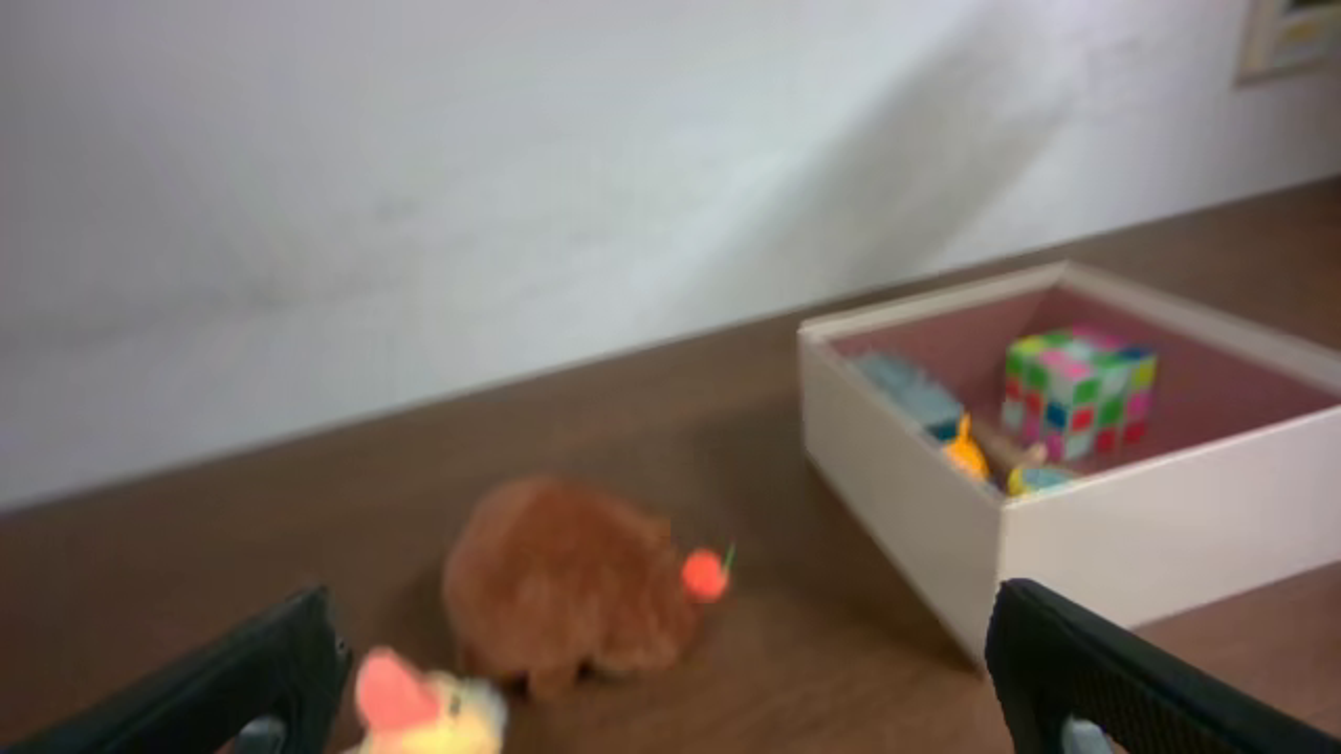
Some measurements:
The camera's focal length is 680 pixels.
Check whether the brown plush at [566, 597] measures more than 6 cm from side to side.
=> Yes.
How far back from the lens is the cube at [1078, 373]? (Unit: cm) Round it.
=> 39
